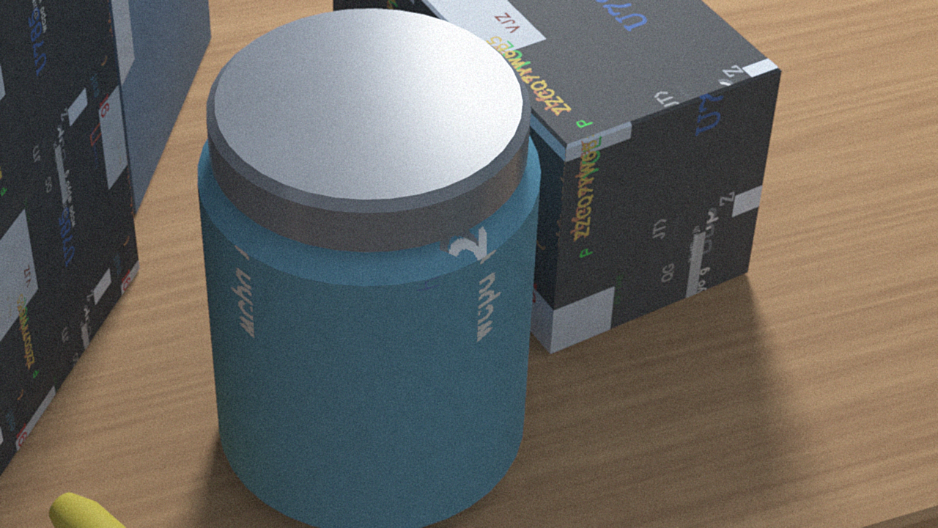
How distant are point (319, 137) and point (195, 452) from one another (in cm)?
11.4

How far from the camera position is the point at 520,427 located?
0.494 meters

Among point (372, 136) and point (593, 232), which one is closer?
point (372, 136)

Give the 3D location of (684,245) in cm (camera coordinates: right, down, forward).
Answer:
(5.8, -0.5, 53.3)

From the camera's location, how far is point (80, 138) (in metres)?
0.493

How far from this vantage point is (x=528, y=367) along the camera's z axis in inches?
20.80

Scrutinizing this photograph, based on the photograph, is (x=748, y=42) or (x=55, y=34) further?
(x=748, y=42)

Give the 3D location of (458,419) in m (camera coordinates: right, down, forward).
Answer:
(-0.002, 0.036, 0.459)

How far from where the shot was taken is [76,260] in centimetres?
50.8

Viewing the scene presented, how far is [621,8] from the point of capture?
0.525 meters

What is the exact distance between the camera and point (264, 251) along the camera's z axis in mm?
426

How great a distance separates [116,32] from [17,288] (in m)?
0.084

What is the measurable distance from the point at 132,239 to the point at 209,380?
48 millimetres

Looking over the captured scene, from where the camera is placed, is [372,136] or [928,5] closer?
[372,136]

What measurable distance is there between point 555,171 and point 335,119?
0.080 meters

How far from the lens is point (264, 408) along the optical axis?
18.07 inches

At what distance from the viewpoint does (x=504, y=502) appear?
49.4 cm
